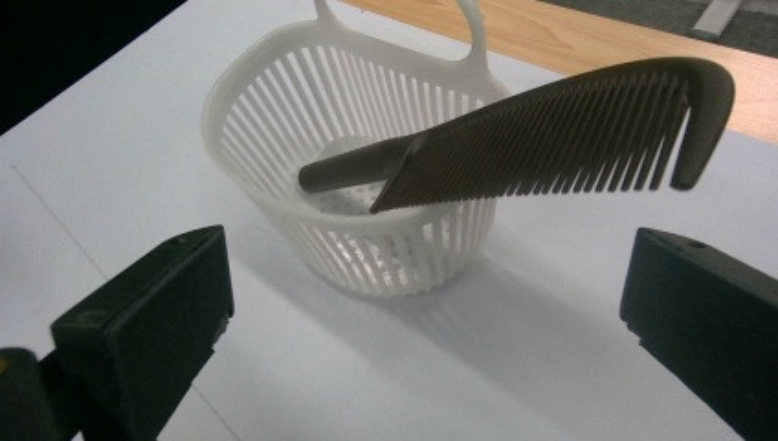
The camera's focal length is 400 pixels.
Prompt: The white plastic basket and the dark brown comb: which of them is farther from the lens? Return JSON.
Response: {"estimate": "white plastic basket"}

